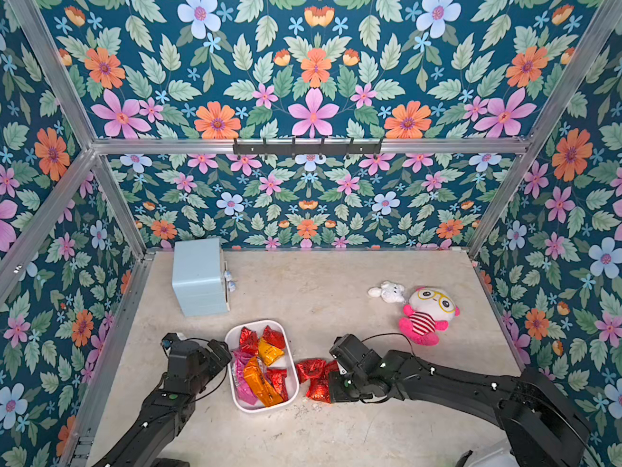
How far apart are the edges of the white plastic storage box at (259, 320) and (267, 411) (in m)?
0.25
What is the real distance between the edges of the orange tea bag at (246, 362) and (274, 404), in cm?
12.0
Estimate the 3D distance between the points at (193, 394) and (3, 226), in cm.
51.0
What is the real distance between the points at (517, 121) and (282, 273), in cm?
77.9
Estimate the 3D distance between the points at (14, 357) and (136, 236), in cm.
56.7
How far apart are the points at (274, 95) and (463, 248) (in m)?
0.83
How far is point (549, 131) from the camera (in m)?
0.90
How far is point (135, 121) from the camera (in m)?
0.91
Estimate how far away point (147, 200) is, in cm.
110.8
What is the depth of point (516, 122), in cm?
91.7
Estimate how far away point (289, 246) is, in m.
1.25
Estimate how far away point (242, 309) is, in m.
1.08
